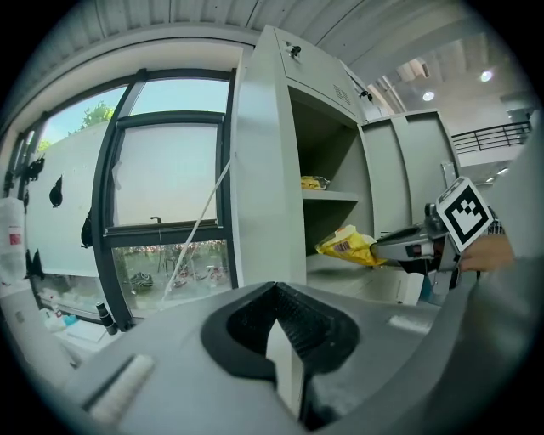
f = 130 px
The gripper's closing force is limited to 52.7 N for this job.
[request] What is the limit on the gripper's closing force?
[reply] 52.7 N
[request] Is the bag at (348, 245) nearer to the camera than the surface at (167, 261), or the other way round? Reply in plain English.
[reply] That's the bag at (348, 245).
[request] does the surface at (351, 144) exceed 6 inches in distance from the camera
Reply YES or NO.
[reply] YES.
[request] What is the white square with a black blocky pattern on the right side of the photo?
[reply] It is a fiducial marker tag.
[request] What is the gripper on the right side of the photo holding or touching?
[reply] It is holding or touching a yellow packet.
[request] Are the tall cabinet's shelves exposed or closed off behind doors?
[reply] The shelves are exposed, as that part of the cabinet is open.
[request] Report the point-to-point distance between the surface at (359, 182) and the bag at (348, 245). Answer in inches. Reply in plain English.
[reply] Roughly 9.7 inches.
